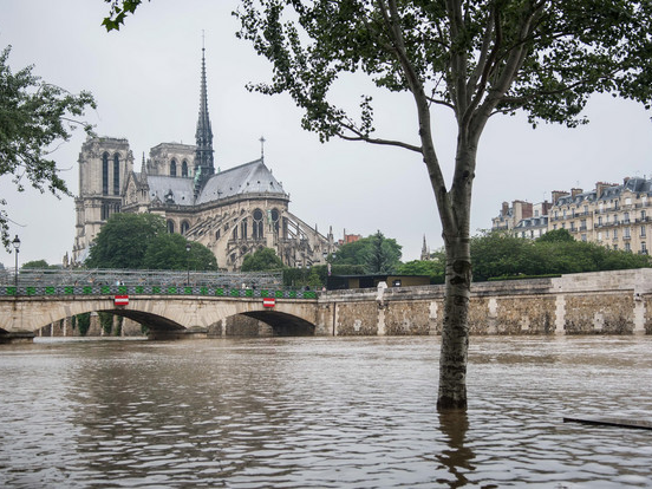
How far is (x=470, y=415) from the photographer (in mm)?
11928

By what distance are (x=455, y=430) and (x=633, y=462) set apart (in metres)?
2.67

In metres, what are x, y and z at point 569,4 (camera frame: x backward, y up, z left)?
(-11.87, 3.16, -3.21)

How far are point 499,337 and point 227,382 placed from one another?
3197 centimetres

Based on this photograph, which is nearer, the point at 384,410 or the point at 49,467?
the point at 49,467

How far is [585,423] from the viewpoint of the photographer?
1083 cm

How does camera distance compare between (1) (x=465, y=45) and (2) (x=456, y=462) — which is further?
(1) (x=465, y=45)

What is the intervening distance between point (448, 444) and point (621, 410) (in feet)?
12.5

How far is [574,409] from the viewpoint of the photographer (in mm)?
12420

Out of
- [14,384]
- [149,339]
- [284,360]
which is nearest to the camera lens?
[14,384]

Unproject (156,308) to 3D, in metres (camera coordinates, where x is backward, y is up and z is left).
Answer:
(-62.75, -4.47, 11.76)

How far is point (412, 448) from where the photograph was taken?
927 cm

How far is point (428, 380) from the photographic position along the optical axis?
18083mm

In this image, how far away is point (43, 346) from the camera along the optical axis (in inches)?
1943

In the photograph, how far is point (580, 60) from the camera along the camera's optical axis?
1397 centimetres

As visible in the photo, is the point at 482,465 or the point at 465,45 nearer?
the point at 482,465

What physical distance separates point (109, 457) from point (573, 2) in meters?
8.08

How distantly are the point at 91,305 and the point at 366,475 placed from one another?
53.6m

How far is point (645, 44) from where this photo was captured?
1239 centimetres

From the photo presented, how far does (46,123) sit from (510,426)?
17.8 m

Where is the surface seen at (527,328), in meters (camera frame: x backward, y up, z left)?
(-52.53, -4.92, -11.72)

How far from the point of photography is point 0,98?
23326 mm

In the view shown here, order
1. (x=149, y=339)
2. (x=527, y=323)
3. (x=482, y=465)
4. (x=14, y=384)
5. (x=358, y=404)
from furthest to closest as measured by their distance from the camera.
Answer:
(x=149, y=339) → (x=527, y=323) → (x=14, y=384) → (x=358, y=404) → (x=482, y=465)
